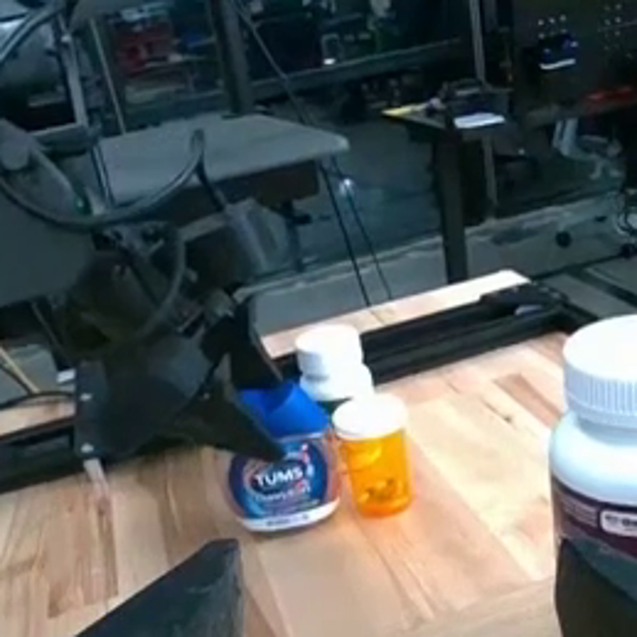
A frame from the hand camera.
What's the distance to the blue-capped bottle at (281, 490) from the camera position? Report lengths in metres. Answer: 0.484 metres
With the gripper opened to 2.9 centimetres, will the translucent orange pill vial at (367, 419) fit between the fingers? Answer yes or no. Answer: no
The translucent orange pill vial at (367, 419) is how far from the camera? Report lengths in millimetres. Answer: 483 millimetres
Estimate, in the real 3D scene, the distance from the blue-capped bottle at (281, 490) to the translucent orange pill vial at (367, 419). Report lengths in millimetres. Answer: 68 millimetres
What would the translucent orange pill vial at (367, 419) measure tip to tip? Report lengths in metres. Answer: 0.075 metres
